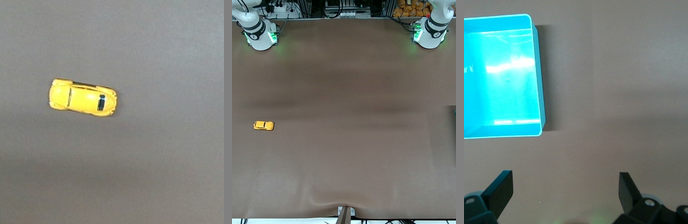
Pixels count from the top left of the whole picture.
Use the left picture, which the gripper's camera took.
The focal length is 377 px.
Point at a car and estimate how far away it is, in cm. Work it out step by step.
Location: (82, 97)
Opposite edges: (50, 93), (118, 103)
Apparent size = √((118 - 50)² + (103 - 93)²) = 69 px
Physical size ≈ 10.5 cm
Depth = focal length · physical size / apparent size = 377 · 10.5 / 69 = 57.4 cm
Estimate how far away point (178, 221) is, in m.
0.63
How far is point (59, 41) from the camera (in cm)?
59.7
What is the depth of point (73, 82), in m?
0.59
